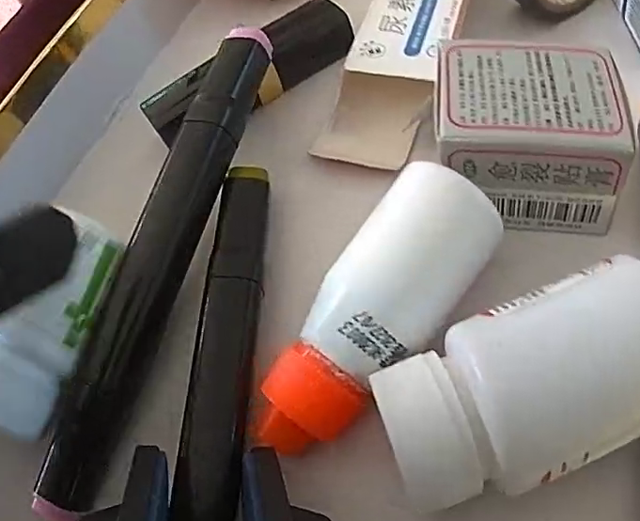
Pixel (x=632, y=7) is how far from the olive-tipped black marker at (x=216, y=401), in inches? about 6.9 inches
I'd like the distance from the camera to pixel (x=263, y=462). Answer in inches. about 4.2 inches
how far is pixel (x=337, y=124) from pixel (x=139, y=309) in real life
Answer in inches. about 3.1 inches
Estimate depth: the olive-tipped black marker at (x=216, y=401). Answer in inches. about 4.7 inches
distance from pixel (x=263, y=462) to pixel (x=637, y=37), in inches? about 6.7 inches
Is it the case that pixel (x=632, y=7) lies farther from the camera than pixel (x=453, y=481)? yes
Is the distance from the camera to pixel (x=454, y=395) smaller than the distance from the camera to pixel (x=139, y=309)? yes
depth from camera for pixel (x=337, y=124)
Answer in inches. about 6.6 inches
